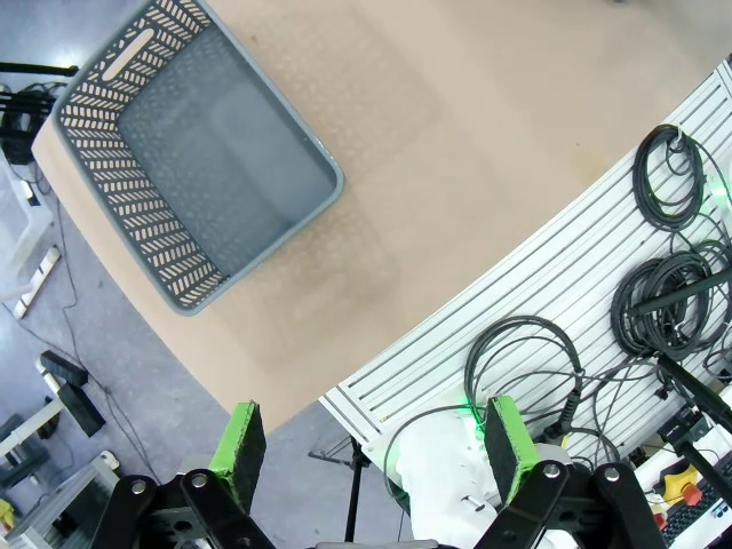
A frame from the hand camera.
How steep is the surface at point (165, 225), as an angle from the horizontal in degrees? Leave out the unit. 87
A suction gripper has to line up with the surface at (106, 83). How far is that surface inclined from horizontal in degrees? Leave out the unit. 87
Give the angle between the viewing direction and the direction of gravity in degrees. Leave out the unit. 14
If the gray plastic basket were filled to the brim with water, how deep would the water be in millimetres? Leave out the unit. 115
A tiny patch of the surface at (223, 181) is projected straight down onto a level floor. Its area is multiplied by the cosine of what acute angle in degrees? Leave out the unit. 0
